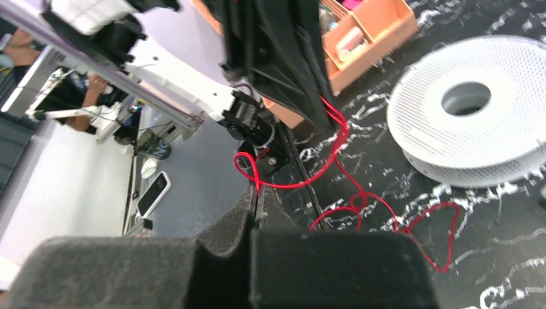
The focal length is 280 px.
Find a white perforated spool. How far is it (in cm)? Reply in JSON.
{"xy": [456, 80], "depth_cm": 37.9}
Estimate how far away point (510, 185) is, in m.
0.345
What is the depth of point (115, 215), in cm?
244.8
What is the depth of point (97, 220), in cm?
228.6
